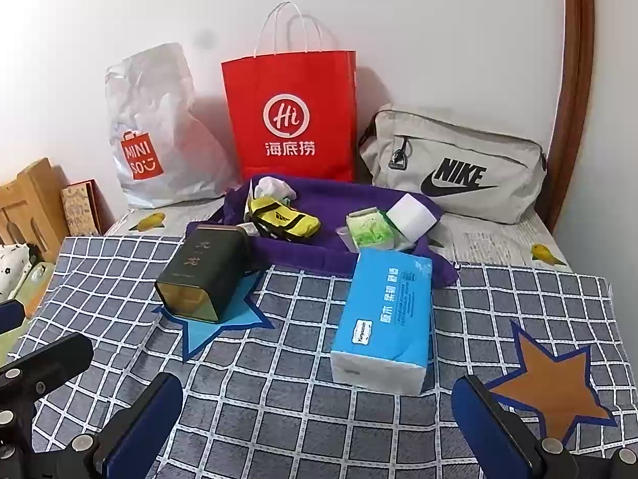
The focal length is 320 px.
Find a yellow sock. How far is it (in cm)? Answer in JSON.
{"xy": [283, 220], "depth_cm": 46.9}
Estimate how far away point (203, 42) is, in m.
0.510
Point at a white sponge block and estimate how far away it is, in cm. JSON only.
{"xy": [411, 215], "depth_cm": 42.4}
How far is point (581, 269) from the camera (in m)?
0.536
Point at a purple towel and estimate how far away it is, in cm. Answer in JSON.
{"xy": [311, 253], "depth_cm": 41.3}
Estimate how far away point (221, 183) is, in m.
0.600
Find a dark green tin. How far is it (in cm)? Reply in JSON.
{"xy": [203, 274], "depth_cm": 34.6}
